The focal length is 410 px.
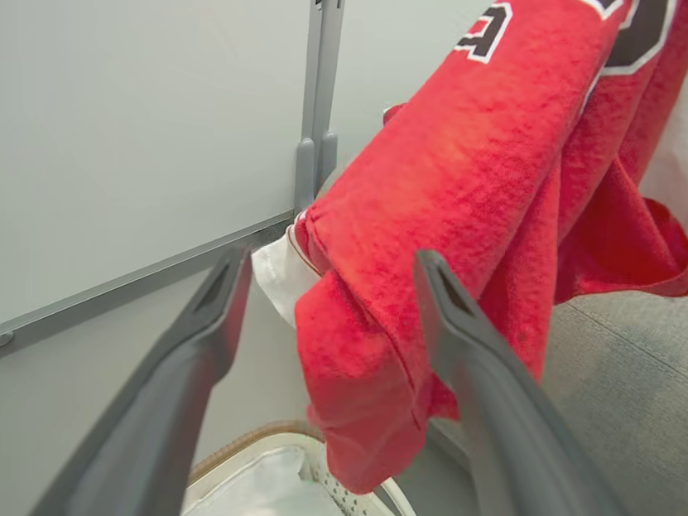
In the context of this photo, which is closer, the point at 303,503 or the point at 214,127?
the point at 303,503

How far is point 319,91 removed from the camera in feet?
2.390

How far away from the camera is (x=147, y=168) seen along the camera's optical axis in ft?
1.854

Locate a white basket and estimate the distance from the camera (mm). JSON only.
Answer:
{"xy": [361, 513], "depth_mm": 411}

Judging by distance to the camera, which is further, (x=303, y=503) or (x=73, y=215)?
(x=73, y=215)

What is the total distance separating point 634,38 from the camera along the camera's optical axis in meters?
0.144

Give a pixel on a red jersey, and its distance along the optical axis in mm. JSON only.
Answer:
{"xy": [477, 162], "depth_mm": 137}

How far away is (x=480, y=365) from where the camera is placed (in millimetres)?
74

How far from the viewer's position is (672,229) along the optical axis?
0.198m

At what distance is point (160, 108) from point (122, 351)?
0.374 meters

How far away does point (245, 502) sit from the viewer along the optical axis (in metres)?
0.412

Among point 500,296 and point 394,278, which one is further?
point 500,296

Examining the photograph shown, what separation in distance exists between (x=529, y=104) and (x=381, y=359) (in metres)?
0.100

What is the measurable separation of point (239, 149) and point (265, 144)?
0.177 ft

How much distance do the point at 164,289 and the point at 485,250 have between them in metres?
0.696

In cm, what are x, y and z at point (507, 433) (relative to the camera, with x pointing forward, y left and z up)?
(6.4, -2.5, -2.7)

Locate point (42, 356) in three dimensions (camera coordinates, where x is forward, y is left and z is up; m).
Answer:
(0.581, 0.456, -0.151)

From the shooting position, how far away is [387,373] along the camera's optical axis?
0.138 meters

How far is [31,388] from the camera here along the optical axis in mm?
540
